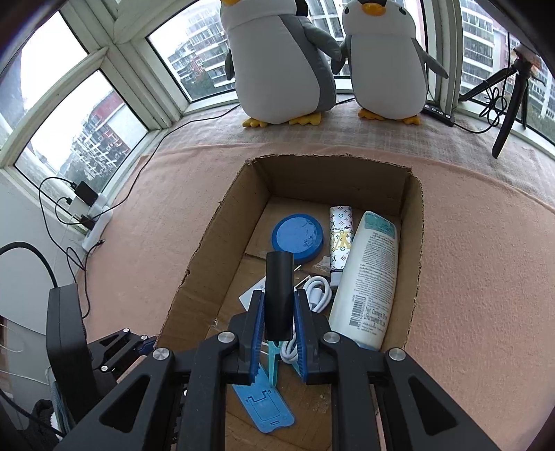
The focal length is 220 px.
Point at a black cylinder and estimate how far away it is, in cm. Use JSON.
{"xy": [278, 291], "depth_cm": 11.1}
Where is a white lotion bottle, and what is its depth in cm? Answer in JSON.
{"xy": [369, 281], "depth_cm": 14.0}
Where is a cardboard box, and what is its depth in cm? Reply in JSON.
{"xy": [415, 243], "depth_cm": 13.1}
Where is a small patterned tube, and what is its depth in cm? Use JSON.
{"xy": [341, 243], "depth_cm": 18.5}
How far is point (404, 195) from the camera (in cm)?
16.7
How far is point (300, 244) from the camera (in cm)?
19.3
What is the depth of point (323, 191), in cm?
21.1
